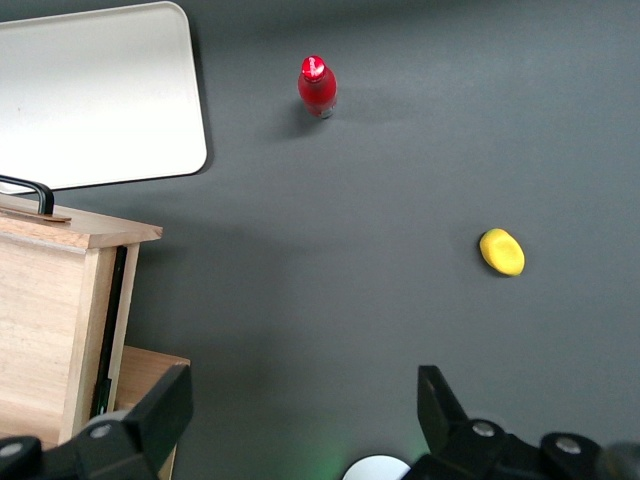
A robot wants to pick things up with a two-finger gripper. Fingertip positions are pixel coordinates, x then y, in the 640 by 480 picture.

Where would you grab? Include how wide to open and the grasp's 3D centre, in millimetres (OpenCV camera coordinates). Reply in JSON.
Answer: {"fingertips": [[288, 69], [337, 94]], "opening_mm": 67, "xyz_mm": [-14, -196, 475]}

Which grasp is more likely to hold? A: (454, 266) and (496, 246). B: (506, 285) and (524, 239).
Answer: B

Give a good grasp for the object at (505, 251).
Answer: [[473, 264], [521, 238]]

